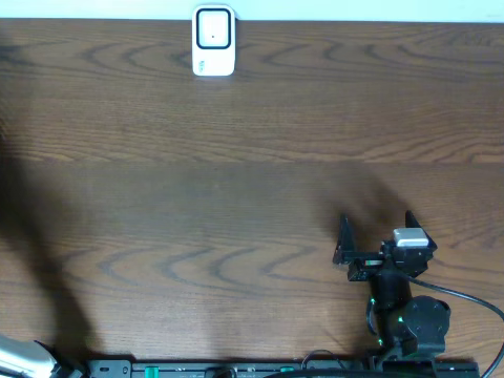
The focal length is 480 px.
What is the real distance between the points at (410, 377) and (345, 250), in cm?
18.5
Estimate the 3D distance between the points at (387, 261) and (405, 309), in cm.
10.5
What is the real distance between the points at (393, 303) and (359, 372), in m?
0.121
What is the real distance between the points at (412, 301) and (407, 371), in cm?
10.6
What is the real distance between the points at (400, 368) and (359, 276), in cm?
13.9
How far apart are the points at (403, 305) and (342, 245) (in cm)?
13.1
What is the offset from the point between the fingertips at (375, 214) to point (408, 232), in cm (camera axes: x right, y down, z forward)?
5.1, 2.8, -0.7
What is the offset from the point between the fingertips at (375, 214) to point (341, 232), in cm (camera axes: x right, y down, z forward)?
-5.5, 2.8, -0.4
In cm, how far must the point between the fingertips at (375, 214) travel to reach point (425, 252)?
9.2
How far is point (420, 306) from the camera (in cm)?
60.1
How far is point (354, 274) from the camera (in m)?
0.716
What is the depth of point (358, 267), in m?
0.696
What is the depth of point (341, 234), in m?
0.759
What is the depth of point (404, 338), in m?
0.620
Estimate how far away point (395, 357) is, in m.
0.633
